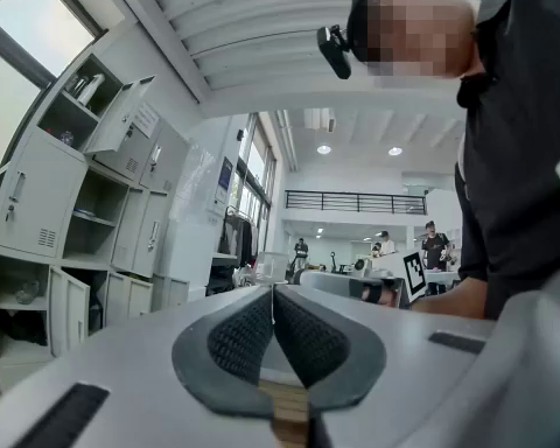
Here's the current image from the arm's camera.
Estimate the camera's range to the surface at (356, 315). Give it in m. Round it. 0.07 meters
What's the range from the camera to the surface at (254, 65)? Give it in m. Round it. 1.37 meters
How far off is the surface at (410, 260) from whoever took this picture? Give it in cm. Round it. 22 centimeters
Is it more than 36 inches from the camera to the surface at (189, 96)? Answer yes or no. yes
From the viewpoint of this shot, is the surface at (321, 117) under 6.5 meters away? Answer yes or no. yes
